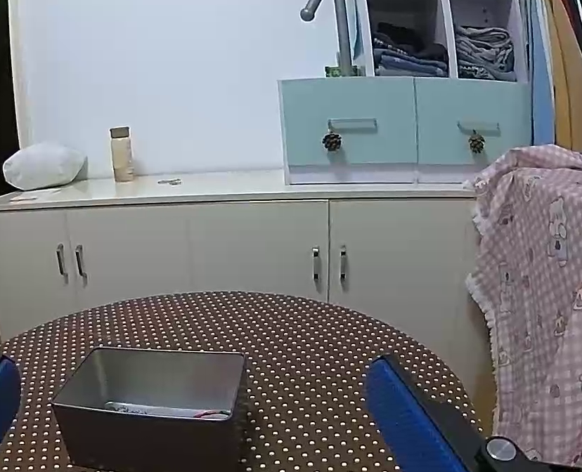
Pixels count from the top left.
Question: Say the depth of the point at (x=67, y=191). Use feet.
Answer: 4.3 ft.

Question: Estimate depth: the point at (x=322, y=128). Use feet.
Answer: 3.7 ft.

Question: Could you work out the distance between the point at (x=55, y=348) and the point at (x=67, y=191), in feet?
Answer: 3.3 ft.

Question: When you look at this picture and think about how far things are from the camera, which would you say is nearer, the point at (x=55, y=348) or the point at (x=179, y=24)?
Answer: The point at (x=55, y=348).

Question: closer one? the point at (x=145, y=391) / the point at (x=157, y=12)
Answer: The point at (x=145, y=391).

Question: Need depth of the point at (x=160, y=67) from the camera. Use feet.
Answer: 4.8 ft.

Question: Measure how far the point at (x=160, y=67) and the point at (x=157, y=12) are from each other. Use feet.
Answer: 0.7 ft.

Question: How much distance lies between the point at (x=145, y=391) and the point at (x=179, y=24), point to point, in feet?
Answer: 4.6 ft.

